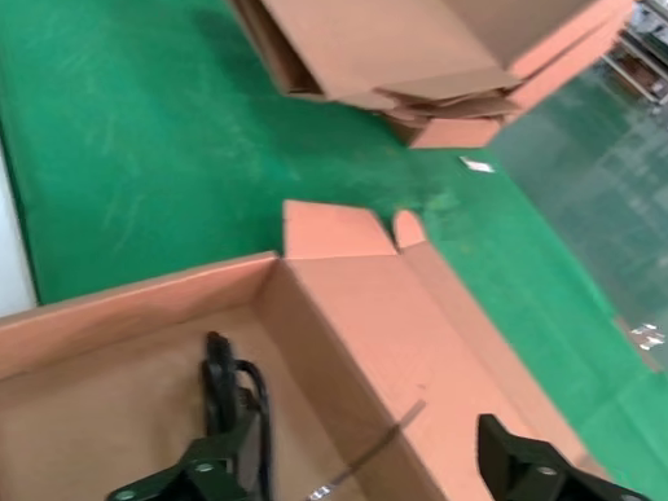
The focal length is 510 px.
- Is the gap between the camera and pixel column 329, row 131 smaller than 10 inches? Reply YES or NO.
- NO
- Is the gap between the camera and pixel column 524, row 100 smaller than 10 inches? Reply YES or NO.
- NO
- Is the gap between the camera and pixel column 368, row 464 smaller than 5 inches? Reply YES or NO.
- NO
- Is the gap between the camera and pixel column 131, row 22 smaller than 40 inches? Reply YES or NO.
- YES
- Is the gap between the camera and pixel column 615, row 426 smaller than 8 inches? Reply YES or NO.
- NO
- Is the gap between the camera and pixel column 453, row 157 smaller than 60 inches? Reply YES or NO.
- YES
